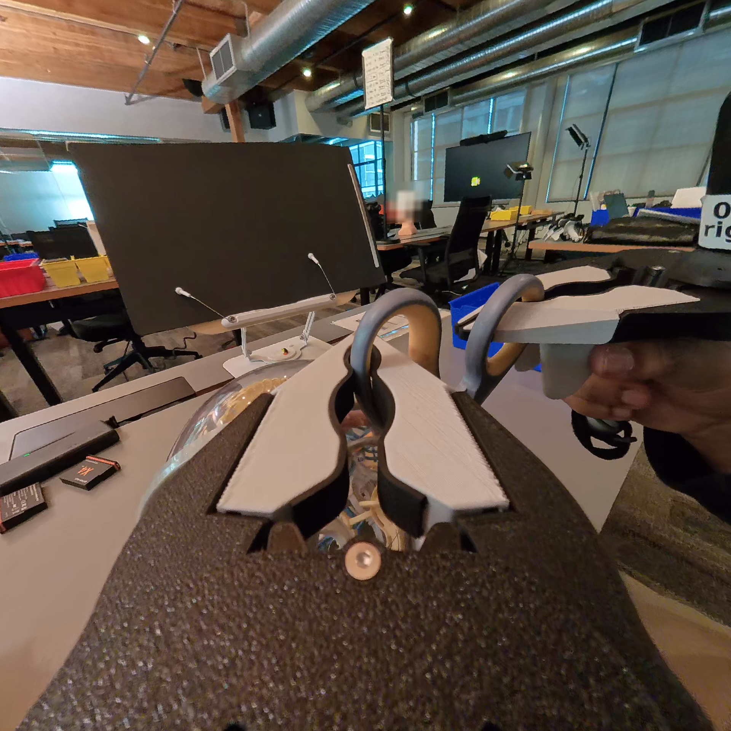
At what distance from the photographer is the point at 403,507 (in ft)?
0.234

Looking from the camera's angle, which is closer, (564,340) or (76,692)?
(76,692)

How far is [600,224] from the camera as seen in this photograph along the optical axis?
2.107m

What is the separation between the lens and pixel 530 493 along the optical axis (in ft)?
0.220

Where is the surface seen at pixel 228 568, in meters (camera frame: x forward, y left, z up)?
(0.051, 0.023, -0.034)

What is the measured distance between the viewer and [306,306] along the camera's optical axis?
574 mm

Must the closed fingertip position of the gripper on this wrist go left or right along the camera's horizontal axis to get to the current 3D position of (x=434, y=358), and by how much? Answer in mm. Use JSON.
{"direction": "right", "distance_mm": 29}

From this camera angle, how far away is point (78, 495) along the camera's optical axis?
1.250ft

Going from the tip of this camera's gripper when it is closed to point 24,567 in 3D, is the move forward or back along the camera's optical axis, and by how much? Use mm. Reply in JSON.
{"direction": "forward", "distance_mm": 152}

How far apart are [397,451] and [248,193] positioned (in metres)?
0.607

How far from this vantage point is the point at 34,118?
4658 millimetres

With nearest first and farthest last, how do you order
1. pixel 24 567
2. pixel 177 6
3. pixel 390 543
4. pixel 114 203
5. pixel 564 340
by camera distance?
pixel 564 340 < pixel 390 543 < pixel 24 567 < pixel 114 203 < pixel 177 6

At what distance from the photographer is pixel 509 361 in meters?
0.164

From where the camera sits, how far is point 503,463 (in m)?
0.074

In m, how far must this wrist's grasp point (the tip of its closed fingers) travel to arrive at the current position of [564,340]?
0.093

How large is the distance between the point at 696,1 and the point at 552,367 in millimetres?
7127

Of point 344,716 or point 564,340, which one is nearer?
point 344,716

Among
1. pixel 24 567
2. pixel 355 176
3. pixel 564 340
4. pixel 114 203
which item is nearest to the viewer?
pixel 564 340

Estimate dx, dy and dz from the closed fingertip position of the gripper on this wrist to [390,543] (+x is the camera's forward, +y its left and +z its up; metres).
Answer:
(0.025, -0.014, -0.117)

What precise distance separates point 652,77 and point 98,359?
8489mm

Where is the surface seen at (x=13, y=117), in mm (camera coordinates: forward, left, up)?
(4527, 5190, 3667)

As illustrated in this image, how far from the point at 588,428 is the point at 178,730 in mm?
262

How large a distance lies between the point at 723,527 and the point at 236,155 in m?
1.710

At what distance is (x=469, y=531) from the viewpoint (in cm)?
6.0

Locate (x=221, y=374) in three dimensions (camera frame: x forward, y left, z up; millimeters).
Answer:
(648, 305, -18)

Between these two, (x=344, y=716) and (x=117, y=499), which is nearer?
(x=344, y=716)

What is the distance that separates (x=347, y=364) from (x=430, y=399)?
0.107ft
